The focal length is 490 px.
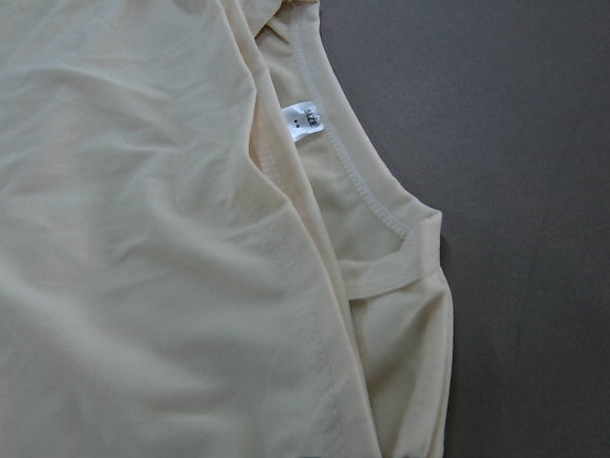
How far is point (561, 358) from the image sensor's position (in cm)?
15.8

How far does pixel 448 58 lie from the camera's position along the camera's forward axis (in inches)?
8.74

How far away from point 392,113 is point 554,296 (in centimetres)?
10.4

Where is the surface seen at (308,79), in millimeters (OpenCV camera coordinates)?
(2, -75, 244)

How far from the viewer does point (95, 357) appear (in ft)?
0.665

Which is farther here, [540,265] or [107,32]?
[107,32]

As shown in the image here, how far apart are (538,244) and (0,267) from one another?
24.1 cm

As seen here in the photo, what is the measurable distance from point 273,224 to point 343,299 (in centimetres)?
4.7

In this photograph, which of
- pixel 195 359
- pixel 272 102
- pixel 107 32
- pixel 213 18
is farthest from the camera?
pixel 107 32

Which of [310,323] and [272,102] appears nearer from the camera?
[310,323]

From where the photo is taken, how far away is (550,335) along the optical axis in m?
0.162

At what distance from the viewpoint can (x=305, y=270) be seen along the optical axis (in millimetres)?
194

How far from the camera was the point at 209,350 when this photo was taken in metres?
0.194

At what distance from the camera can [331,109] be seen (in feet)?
0.759

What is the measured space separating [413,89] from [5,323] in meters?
0.212

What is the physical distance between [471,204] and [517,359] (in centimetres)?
6.0

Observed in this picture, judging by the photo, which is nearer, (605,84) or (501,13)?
(605,84)

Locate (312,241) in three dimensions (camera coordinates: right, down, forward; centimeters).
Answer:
(0.3, 0.5, 19.9)

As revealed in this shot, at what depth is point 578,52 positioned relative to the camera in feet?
0.660

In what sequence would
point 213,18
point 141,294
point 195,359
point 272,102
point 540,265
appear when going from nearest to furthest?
point 540,265 < point 195,359 < point 141,294 < point 272,102 < point 213,18

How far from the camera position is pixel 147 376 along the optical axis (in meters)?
0.194

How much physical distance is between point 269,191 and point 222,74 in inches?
3.32

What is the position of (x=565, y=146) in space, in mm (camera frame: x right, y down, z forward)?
(101, -32, 186)
